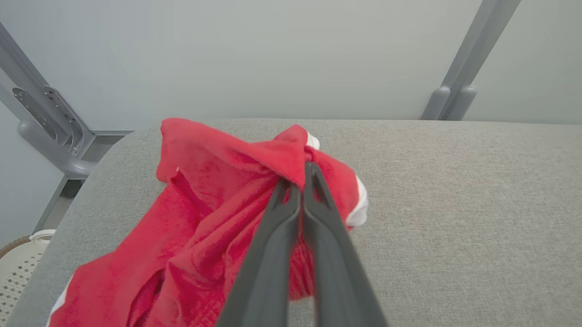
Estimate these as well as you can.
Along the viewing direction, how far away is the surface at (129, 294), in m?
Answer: 0.199 m
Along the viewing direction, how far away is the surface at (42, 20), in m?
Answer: 0.505 m
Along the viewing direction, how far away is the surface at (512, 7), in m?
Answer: 0.478 m
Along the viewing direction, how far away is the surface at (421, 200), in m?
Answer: 0.278 m
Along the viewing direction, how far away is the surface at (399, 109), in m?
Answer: 0.677 m
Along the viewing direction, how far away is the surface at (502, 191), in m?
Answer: 0.287 m
